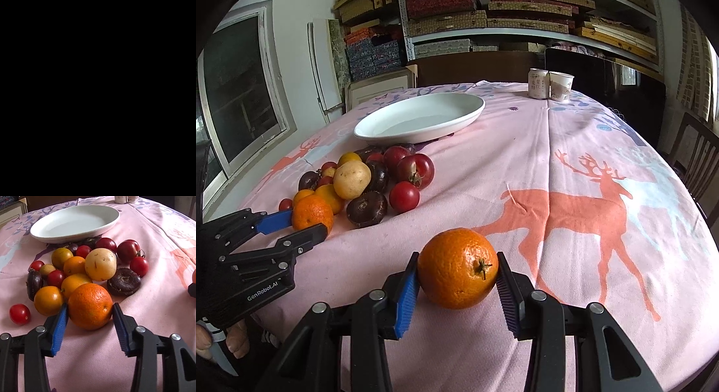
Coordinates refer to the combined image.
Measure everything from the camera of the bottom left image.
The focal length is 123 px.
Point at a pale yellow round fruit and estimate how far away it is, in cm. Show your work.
Position in the image: (100, 264)
Edges: (100, 247), (100, 281)
Size in pixels = 281 − 247 = 34 px
Real size ≈ 4.2 cm
Distance = focal length × real size ÷ size in pixels = 123 × 4.2 ÷ 34 = 15.2 cm
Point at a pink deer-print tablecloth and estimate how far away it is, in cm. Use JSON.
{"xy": [151, 240], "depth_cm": 25.1}
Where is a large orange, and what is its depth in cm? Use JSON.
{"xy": [90, 305], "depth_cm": 10.3}
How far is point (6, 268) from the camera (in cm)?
24.1
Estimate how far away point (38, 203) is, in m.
1.074
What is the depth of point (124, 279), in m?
0.155
